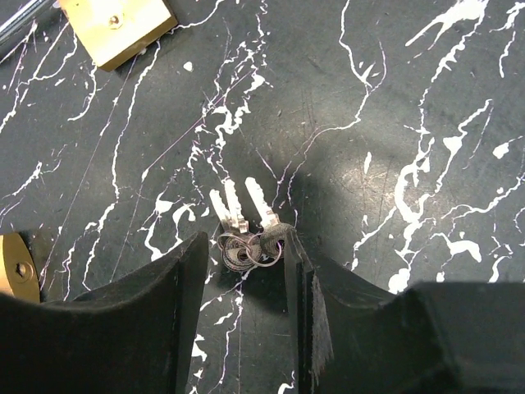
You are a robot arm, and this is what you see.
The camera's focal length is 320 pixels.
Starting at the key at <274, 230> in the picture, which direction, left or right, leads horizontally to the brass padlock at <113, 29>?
left

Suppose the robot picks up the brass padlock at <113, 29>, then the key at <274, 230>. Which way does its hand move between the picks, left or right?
right

